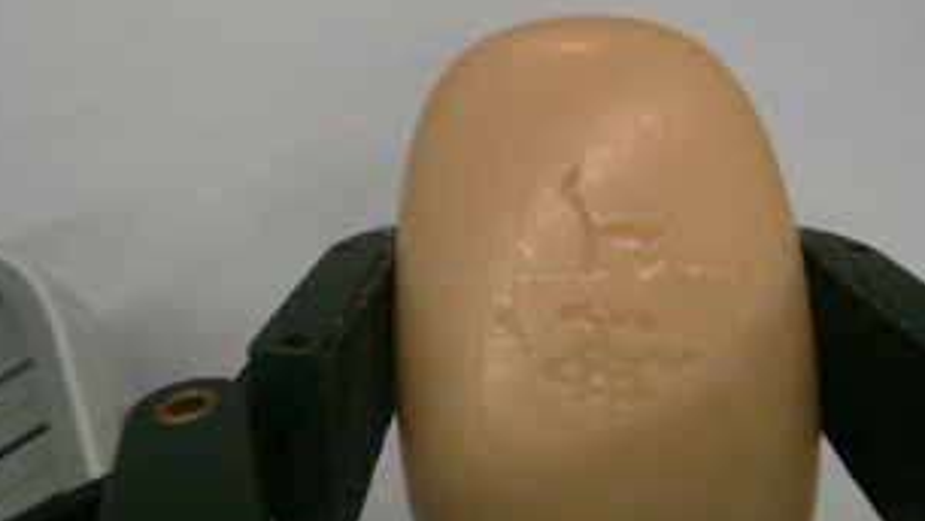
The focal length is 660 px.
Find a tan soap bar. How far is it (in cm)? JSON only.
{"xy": [608, 349], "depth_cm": 7.4}
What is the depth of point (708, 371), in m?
0.074
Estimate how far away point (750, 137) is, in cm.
8.7
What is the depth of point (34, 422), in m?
0.145
